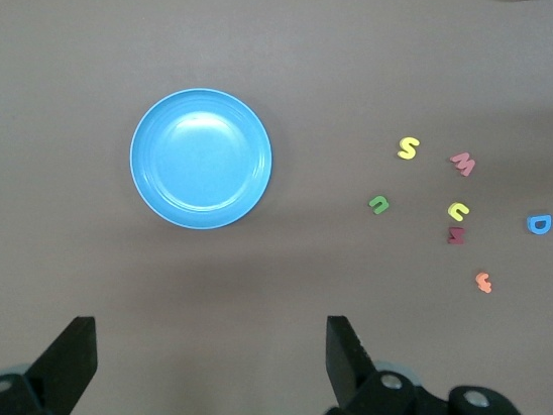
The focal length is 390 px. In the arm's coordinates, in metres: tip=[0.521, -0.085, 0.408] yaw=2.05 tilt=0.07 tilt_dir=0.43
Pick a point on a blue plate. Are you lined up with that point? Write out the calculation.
Blue plate: at (201, 154)
Going straight down, the gripper lands at: (231, 175)
Error right in the picture ≈ -0.042 m
Error up in the picture ≈ 0.031 m
Picture right, in the arm's axes = (cos(yaw), sin(yaw)) = (cos(2.05), sin(2.05)) = (-0.461, 0.887)
Picture up, in the arm's axes = (-sin(yaw), cos(yaw)) = (-0.887, -0.461)
Move = error right × picture right + error up × picture up = -0.042 × (-0.461, 0.887) + 0.031 × (-0.887, -0.461) = (-0.008, -0.052) m
Goal = tip + move = (0.521, -0.085) + (-0.008, -0.052) = (0.513, -0.137) m
Length of the move = √((-0.008)² + (-0.052)²) = 0.053 m
Lined up (within 0.02 m)? 0.053 ≥ 0.02, so no
